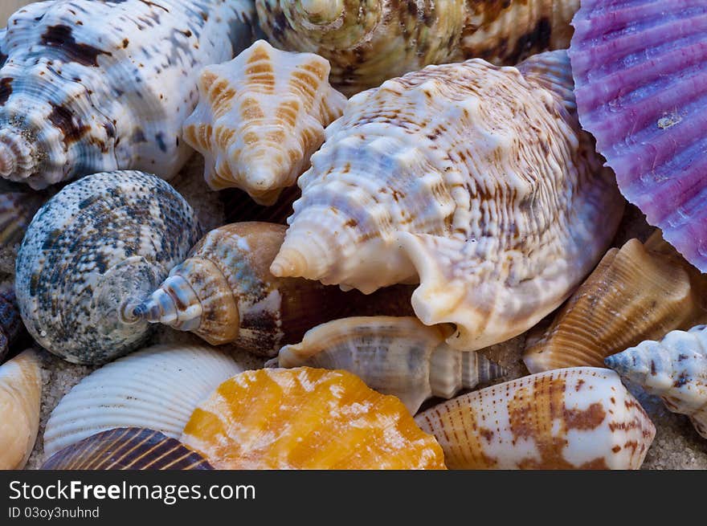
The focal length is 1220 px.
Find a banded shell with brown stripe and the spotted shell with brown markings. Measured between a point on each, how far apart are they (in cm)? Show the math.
Banded shell with brown stripe: at (251, 294), depth ≈ 21.0 cm
Spotted shell with brown markings: at (544, 423), depth ≈ 19.7 cm
Offset in the image plane ≈ 5.3 cm
Depth offset = 21.0 − 19.7 = 1.3 cm
Straight-line distance = √(offset in the image plane² + depth offset²) = √(5.3² + 1.3²) = 5.5 cm
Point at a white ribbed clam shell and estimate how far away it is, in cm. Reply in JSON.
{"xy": [139, 394], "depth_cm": 20.4}
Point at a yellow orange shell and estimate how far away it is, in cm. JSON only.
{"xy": [307, 425], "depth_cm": 19.6}
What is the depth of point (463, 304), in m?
0.194
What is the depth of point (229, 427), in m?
0.197
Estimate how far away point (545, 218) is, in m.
0.207
